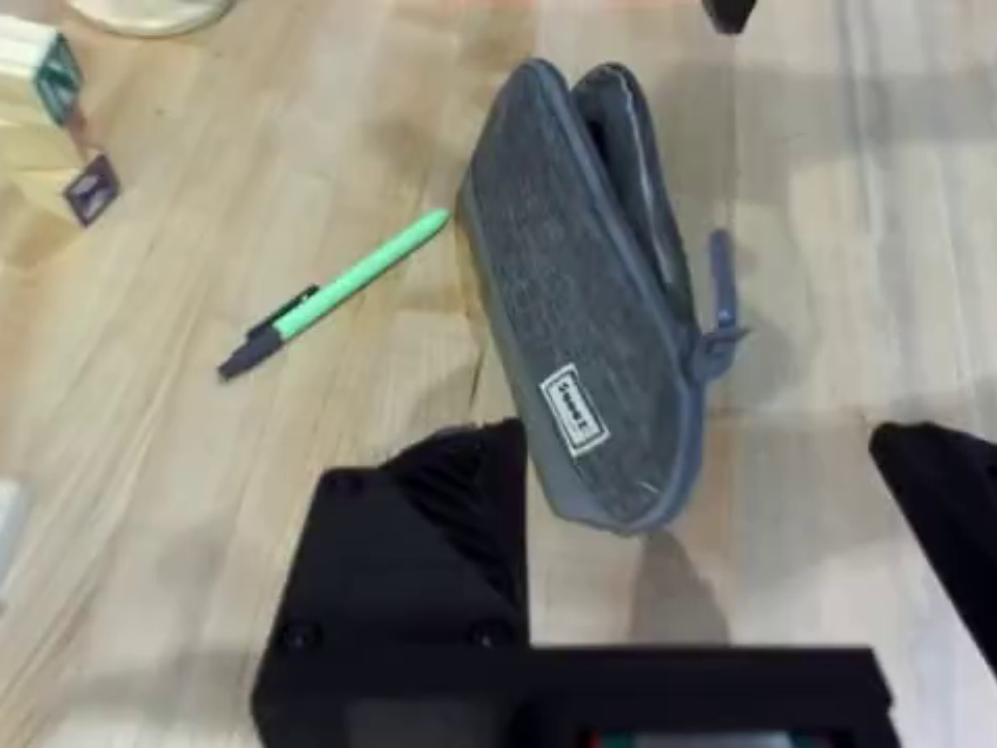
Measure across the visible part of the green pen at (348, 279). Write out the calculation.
Actual span ≈ 14.2 cm
Edge pixels: (221, 372), (444, 210)
Span in pixels = √((444 - 221)² + (372 - 210)²) = 276 px
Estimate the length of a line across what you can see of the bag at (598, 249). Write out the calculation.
Actual span ≈ 20.9 cm
Edge pixels: (541, 61), (678, 512)
Span in pixels = √((678 - 541)² + (512 - 61)²) = 471 px
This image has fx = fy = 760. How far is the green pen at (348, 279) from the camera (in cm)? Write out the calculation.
Distance = focal length × actual span / span in pixels = 760 × 14.2 / 276 = 39.1 cm
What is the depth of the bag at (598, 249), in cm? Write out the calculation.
Distance = focal length × actual span / span in pixels = 760 × 20.9 / 471 = 33.7 cm
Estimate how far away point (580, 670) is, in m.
0.102
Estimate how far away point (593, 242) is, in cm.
31.4
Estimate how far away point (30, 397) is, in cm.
33.5
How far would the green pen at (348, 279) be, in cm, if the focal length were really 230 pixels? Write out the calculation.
Distance = focal length × actual span / span in pixels = 230 × 14.2 / 276 = 11.8 cm
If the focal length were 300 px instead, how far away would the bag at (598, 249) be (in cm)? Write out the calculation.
Distance = focal length × actual span / span in pixels = 300 × 20.9 / 471 = 13.3 cm
